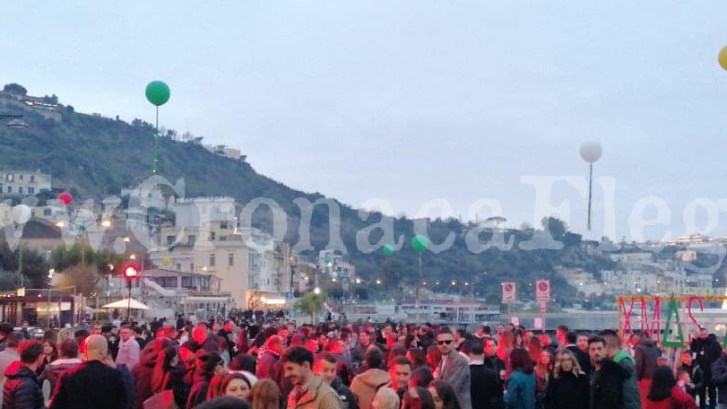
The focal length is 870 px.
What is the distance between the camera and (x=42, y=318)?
1671 inches

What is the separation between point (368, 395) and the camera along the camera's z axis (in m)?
7.22

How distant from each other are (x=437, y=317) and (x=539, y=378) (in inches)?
2222

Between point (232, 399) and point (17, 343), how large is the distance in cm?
841

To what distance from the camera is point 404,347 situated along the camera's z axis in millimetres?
12034

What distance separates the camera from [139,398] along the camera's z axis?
31.2ft

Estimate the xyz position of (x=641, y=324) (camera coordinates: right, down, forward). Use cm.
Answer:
(816, 352, 2488)

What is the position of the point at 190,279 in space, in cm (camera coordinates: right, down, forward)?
(-1520, 666, 7820)

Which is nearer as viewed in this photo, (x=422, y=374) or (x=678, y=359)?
(x=422, y=374)

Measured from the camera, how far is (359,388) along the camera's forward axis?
286 inches

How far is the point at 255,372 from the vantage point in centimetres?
926

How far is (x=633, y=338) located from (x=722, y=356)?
7.92 m

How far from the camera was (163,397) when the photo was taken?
324 inches

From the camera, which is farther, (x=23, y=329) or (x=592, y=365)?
(x=23, y=329)

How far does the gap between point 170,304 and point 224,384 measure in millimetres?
58838

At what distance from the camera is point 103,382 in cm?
661

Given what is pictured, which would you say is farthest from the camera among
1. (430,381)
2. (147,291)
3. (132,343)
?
(147,291)

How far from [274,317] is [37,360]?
42119 millimetres

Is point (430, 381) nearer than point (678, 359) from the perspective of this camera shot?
Yes

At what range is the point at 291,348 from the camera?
18.9ft

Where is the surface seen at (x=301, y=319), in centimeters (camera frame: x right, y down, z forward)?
(-482, 913, 6903)

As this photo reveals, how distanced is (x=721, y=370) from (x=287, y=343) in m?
6.55

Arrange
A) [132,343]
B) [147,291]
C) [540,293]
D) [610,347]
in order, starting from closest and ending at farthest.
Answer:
[610,347] < [132,343] < [540,293] < [147,291]
